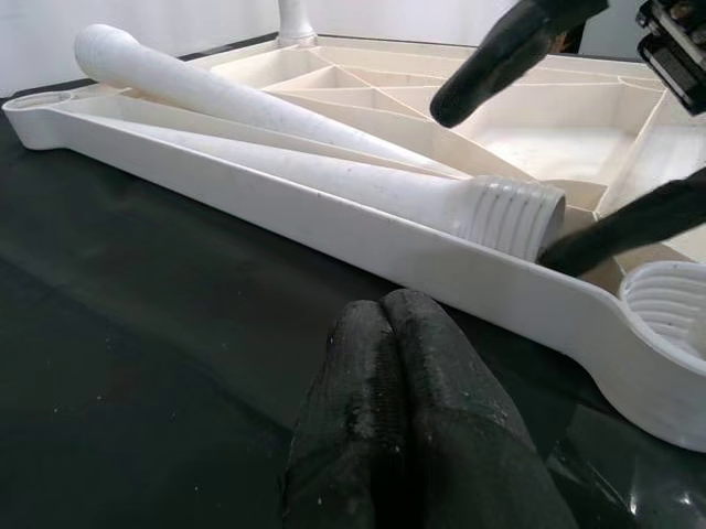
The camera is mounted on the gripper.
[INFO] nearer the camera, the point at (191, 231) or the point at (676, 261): point at (676, 261)
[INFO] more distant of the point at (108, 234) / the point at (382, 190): point at (108, 234)
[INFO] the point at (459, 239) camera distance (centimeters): 17
